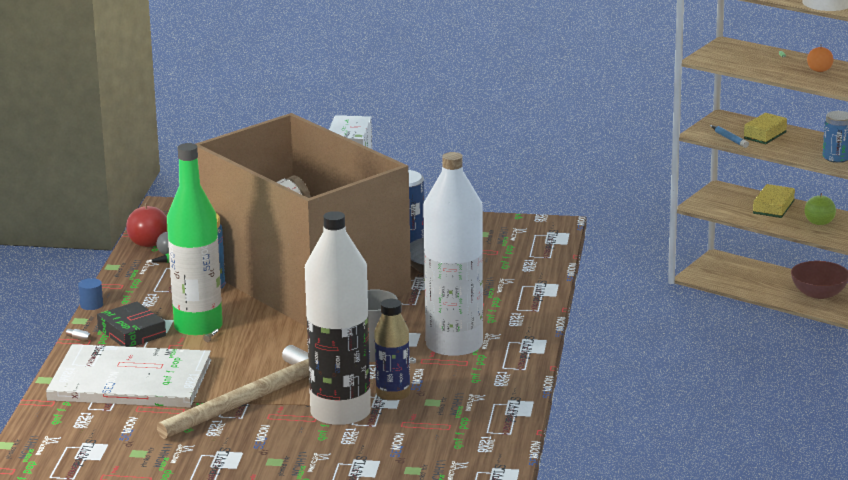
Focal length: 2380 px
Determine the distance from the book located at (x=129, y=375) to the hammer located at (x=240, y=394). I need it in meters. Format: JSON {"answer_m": 0.19}
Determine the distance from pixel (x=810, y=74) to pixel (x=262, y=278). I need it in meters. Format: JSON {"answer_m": 2.09}
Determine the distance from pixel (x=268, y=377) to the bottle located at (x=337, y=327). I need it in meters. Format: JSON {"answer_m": 0.20}
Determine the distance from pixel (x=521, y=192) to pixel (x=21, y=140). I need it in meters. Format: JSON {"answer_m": 1.32}
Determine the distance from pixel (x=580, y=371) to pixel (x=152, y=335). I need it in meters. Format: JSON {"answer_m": 1.88}
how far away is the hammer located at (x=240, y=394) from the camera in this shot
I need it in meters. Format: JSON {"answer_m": 3.47}
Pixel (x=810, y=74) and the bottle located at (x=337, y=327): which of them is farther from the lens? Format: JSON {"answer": "pixel (x=810, y=74)"}
